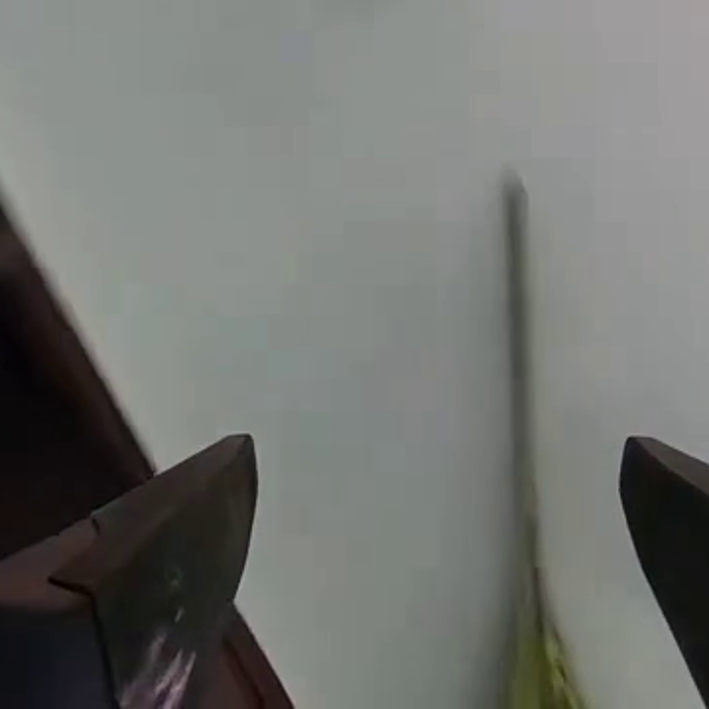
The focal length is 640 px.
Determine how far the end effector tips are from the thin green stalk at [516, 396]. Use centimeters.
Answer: I estimate 7.4 cm.
